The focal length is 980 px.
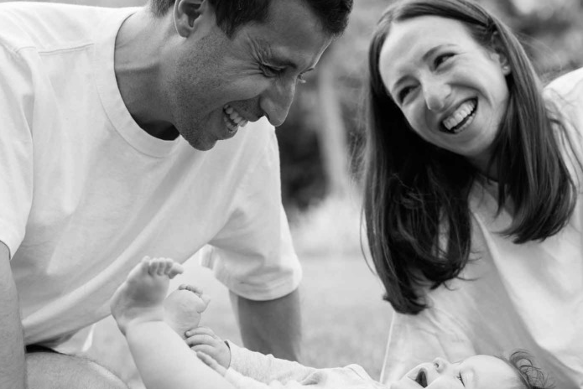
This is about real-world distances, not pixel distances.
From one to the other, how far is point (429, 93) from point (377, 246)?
57 centimetres

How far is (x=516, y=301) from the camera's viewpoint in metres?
3.11

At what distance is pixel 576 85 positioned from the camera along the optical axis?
3278mm

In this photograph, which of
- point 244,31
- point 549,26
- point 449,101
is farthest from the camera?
point 549,26

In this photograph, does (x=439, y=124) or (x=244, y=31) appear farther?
(x=439, y=124)

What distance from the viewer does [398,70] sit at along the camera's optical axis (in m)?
3.15

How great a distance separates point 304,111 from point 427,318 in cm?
1903

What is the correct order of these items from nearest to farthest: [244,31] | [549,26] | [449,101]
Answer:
[244,31] < [449,101] < [549,26]

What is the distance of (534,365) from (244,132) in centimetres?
115

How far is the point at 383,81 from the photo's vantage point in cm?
327

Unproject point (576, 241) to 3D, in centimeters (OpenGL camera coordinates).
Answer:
(93, -15, -318)

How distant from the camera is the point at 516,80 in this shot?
3163 mm

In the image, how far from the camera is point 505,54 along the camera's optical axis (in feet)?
10.6

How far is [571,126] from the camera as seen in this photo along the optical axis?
324 cm

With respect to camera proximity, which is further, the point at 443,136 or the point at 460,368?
the point at 443,136

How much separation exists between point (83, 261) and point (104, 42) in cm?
60

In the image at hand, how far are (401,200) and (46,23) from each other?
4.27 feet

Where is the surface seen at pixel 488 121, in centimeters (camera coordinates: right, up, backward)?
(63, 23, -311)

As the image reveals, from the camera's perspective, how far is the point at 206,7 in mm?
2559

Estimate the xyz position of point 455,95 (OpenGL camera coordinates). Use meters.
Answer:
(0.51, 0.31, -3.08)

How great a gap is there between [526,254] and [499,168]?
11.6 inches

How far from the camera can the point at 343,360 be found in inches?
187
